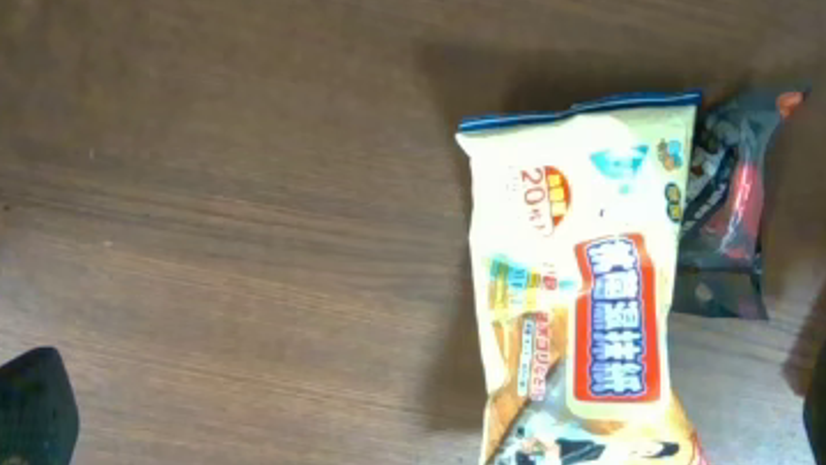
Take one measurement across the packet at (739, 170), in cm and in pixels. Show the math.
True size: about 12.6 cm
Edge pixels: (715, 316), (753, 91)
Size in the image = sqrt((753 - 715)^2 + (316 - 91)^2) = 228 px
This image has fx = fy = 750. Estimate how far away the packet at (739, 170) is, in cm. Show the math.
Distance = focal length * true size / size in the image = 750 * 12.6 / 228 = 41.4 cm
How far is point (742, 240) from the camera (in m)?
0.40
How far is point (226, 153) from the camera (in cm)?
38.5
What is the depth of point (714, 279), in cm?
41.3
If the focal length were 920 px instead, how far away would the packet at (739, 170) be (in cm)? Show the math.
Distance = focal length * true size / size in the image = 920 * 12.6 / 228 = 50.8 cm
